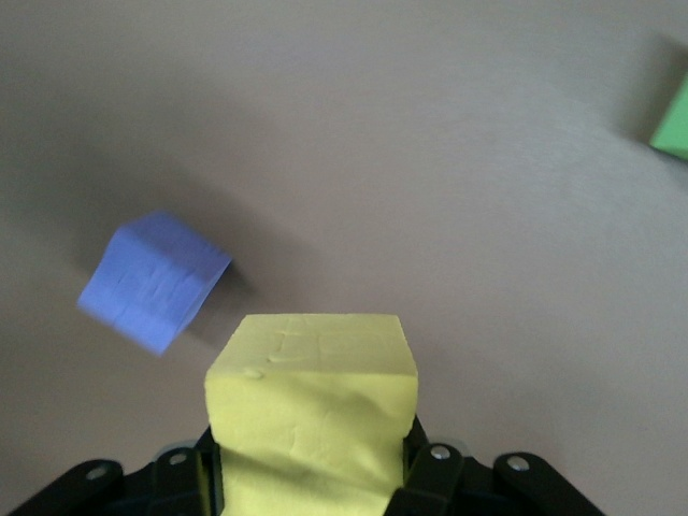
### Distance of the yellow block seen at [313, 377] from camera < 0.07m? Yes or no?
no

### More than 0.1m between the camera and the surface at [668, 338]? Yes or no?
yes

### Distance from camera to the purple block seen at [156, 280]: does it exceed 0.5m? Yes or no?
no

### How much distance lies between the purple block seen at [156, 280] and the yellow block seen at [313, 377], point to point?
0.174m

### The surface at [388, 234] — depth?
0.300m

### What's the z-distance of the surface at [371, 171] from the camera?
0.286m

### Depth of the surface at [284, 95] from the viewer?
0.271m

### I'd like the distance from the camera to the surface at [36, 54].
0.268m

